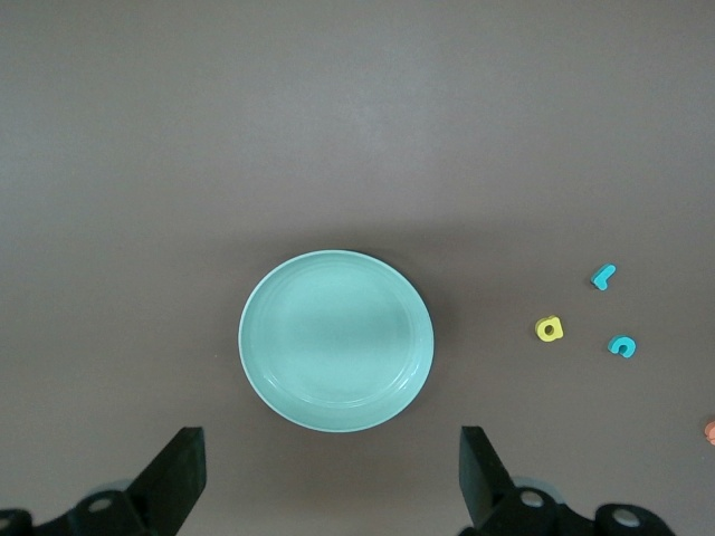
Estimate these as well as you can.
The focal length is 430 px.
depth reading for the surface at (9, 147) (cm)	42.2
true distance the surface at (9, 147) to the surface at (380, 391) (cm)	44.5
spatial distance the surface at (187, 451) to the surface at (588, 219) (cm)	42.0
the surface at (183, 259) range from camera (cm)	44.5
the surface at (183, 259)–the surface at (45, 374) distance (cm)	21.5
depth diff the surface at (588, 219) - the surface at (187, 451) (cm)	29.3
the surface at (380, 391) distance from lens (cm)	46.6
